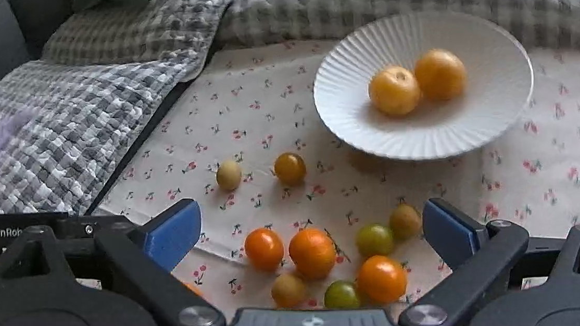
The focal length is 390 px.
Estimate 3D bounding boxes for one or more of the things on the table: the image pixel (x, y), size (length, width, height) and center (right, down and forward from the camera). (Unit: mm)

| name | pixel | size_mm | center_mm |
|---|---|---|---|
| small brown round fruit | [228, 174] | [26, 19, 19] | [-56, 15, 374] |

